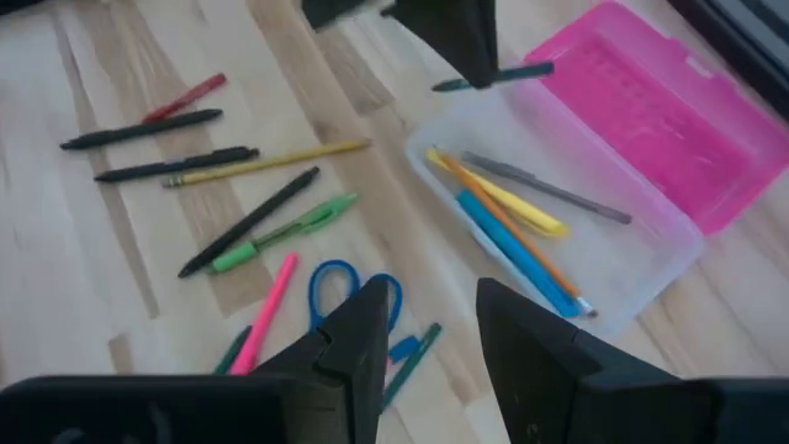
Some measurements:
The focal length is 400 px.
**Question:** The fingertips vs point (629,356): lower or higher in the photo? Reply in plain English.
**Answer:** In the photo, the fingertips appear higher than point (629,356).

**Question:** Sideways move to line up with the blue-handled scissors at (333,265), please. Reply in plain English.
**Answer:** The left/right gap between the gripper fingers and the blue-handled scissors at (333,265) measures 0.06 meters to the left.

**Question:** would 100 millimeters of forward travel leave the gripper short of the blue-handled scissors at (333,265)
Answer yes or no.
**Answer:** Yes

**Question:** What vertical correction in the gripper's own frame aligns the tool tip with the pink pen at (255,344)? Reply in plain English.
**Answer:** In the gripper's own frame, the vertical correction needed to align with the pink pen at (255,344) is 0.14 meters down.

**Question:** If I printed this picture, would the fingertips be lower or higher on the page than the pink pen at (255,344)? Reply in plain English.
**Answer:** In the picture, the fingertips appear higher than the pink pen at (255,344).

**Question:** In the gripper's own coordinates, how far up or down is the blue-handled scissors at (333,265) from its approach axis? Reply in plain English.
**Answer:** The up/down move of the end effector in its own frame that lines it up with the blue-handled scissors at (333,265) is 0.09 meters down.

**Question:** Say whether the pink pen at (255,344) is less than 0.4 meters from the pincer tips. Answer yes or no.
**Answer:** Yes

